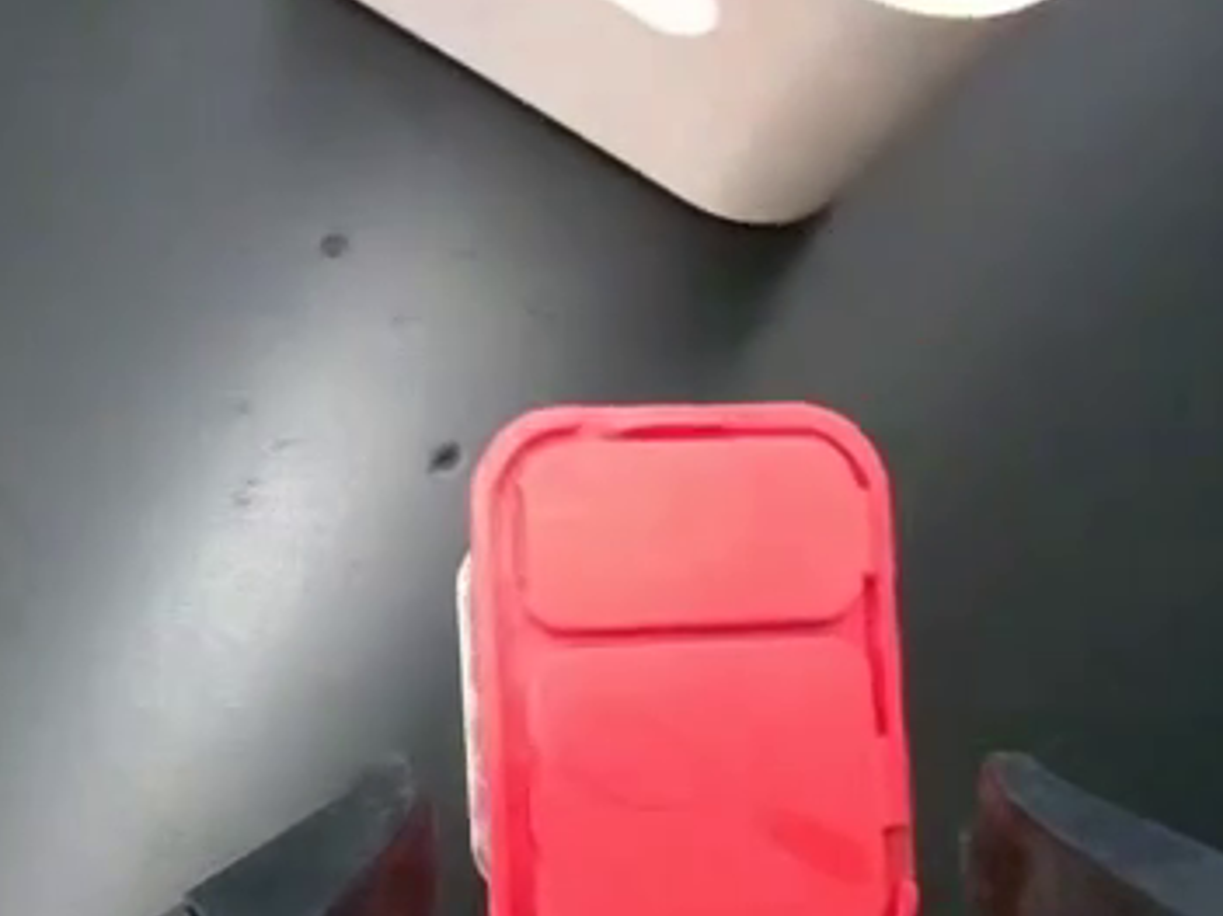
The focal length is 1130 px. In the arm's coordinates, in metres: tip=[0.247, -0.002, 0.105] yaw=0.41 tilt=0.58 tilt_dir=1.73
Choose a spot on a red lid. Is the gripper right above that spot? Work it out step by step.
Red lid: pixel (677, 614)
Spot straight below the gripper: (669, 822)
Gap right in the picture ≈ 0.001 m
Gap up in the picture ≈ 0.022 m
Picture right, in the arm's axes = (cos(yaw), sin(yaw)) = (cos(0.41), sin(0.41)) = (0.917, 0.399)
Picture up, in the arm's axes = (-sin(yaw), cos(yaw)) = (-0.399, 0.917)
Move = gap right · picture right + gap up · picture up = 0.001 · (0.917, 0.399) + 0.022 · (-0.399, 0.917) = (-0.008, 0.021) m
Goal = tip + move = (0.247, -0.002) + (-0.008, 0.021) = (0.239, 0.019) m
Length of the move = √((-0.008)² + 0.021²) = 0.022 m
Lined up (within 0.02 m)? 0.022 ≥ 0.02, so no
